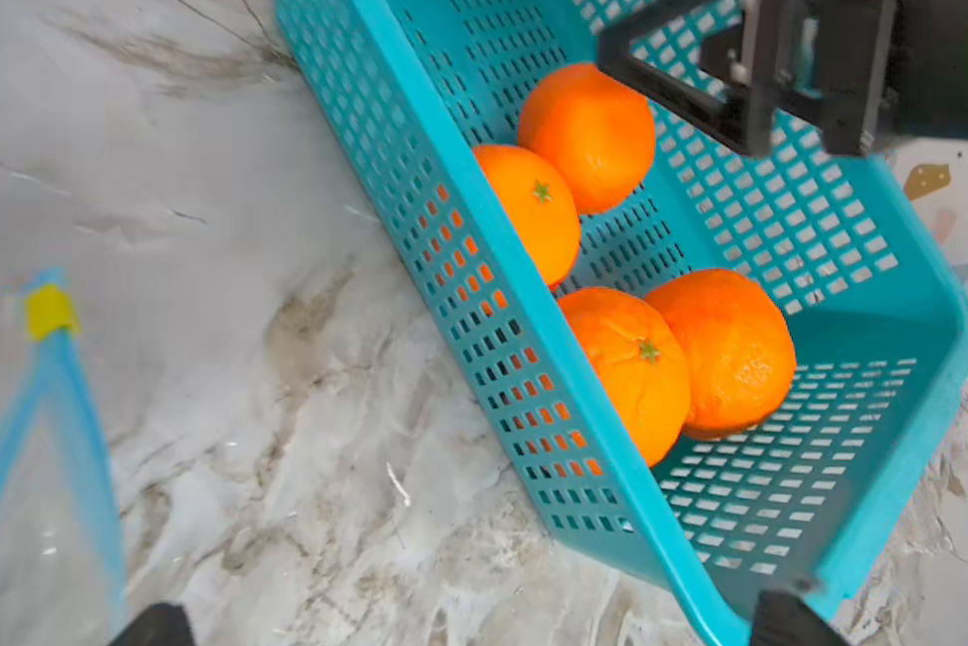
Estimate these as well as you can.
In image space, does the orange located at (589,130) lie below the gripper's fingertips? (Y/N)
N

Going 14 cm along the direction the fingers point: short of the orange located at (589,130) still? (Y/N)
Y

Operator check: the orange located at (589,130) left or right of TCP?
right

